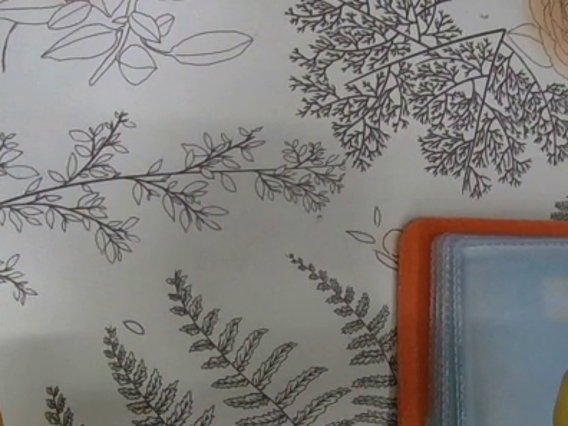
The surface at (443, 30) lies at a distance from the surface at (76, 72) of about 97 mm.
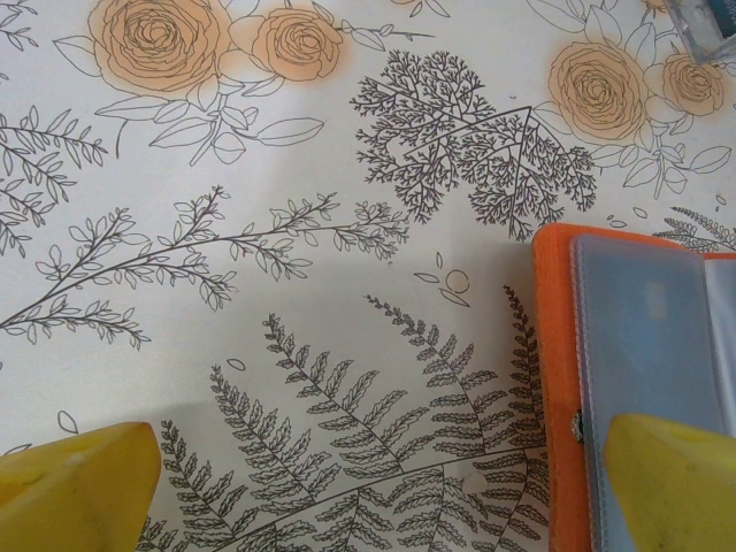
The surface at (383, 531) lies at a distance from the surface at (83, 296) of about 102 mm.
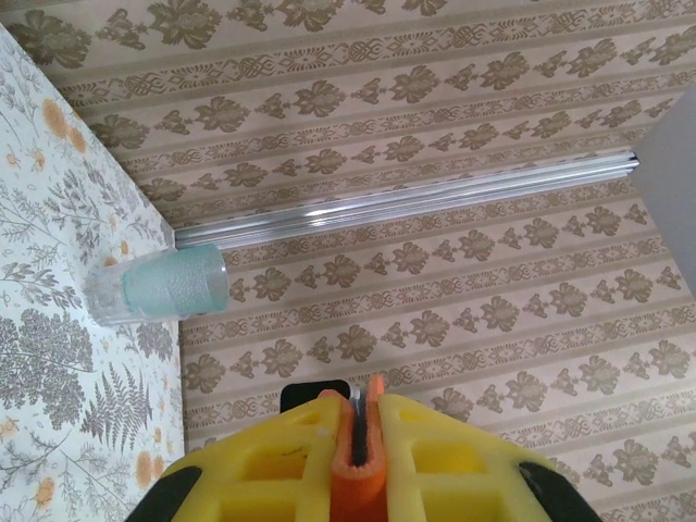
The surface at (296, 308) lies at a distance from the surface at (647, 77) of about 707 mm.
